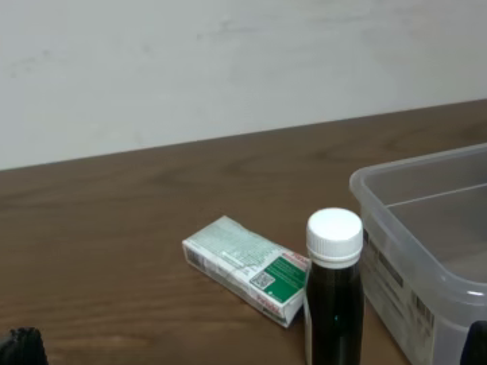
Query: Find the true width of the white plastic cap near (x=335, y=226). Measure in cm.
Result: 2.8
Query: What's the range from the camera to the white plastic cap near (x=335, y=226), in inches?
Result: 9.0
